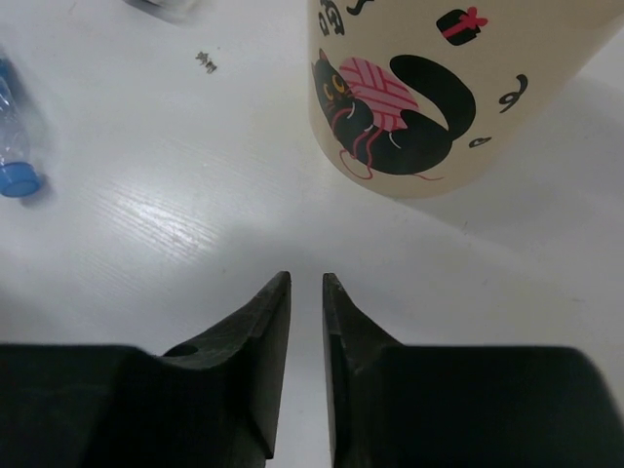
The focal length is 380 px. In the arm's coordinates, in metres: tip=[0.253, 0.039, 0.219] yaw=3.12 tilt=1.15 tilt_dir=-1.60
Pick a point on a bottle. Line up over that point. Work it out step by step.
Bottle: at (20, 180)
Where the gripper would land: (311, 315)
Error right in the picture ≈ -0.268 m
Error up in the picture ≈ 0.115 m
Picture right, in the arm's axes = (cos(yaw), sin(yaw)) = (cos(3.12), sin(3.12)) = (-1.000, 0.022)
Picture up, in the arm's axes = (-sin(yaw), cos(yaw)) = (-0.022, -1.000)
Move = error right * picture right + error up * picture up = -0.268 * (-1.000, 0.022) + 0.115 * (-0.022, -1.000) = (0.265, -0.121) m
Target = tip + move = (0.253, 0.039) + (0.265, -0.121) = (0.518, -0.082) m
Distance to move = sqrt(0.265^2 + (-0.121)^2) = 0.291 m
Lined up already (within 0.02 m)? 0.291 >= 0.02, so no
